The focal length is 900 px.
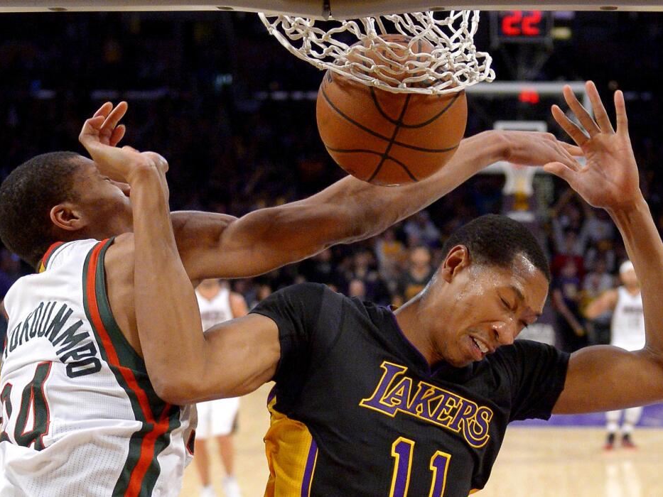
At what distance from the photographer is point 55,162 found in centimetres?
231

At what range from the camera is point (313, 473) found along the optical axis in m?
2.02

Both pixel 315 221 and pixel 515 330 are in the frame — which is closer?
pixel 515 330

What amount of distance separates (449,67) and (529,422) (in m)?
8.06

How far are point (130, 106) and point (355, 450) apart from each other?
1614 centimetres

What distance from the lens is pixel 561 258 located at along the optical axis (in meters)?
13.2

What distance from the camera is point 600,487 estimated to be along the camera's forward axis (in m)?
7.09

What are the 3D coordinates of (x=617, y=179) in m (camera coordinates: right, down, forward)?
(0.71, -0.17, 2.22)

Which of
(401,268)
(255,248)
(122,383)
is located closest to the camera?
(122,383)

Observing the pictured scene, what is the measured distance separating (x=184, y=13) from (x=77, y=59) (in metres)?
3.19

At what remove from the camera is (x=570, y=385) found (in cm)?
229

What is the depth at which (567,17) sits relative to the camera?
14.6 meters

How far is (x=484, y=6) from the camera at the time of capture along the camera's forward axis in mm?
1626

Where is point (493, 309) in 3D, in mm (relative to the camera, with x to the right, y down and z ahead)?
(372, 139, 2061)

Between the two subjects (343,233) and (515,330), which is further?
(343,233)

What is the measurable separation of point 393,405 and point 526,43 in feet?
27.3

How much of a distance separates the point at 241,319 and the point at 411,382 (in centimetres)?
42

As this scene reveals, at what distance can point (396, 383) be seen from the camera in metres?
2.08

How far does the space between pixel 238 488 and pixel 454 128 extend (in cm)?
502

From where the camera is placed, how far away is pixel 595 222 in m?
14.2

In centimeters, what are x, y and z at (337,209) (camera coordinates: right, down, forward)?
(2, -11, 249)

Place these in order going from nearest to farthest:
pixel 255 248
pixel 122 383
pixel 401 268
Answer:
1. pixel 122 383
2. pixel 255 248
3. pixel 401 268

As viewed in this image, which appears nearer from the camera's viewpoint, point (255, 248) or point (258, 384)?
point (258, 384)
